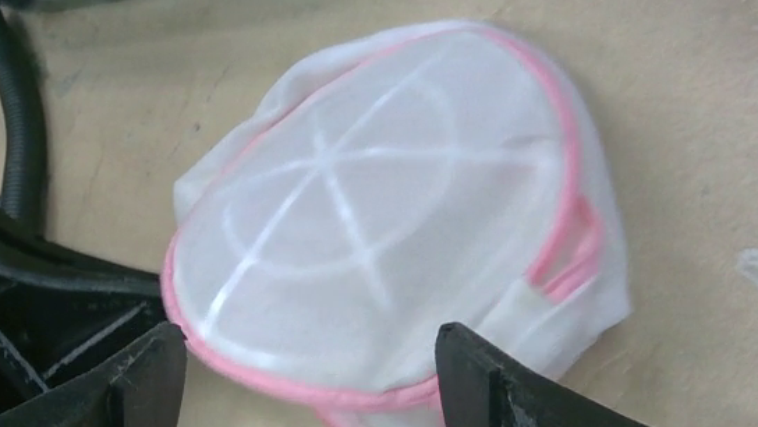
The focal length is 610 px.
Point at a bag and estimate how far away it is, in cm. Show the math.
Position in the image: (397, 210)
Edge pixels: (250, 386), (571, 87)
Apparent size = √((571 − 250)² + (386 − 87)²) = 439 px
True size ≈ 14.6 cm
Depth = focal length × true size ÷ apparent size = 610 × 14.6 ÷ 439 = 20.3 cm
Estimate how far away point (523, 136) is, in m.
0.192
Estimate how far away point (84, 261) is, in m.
0.263
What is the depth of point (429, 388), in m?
0.184
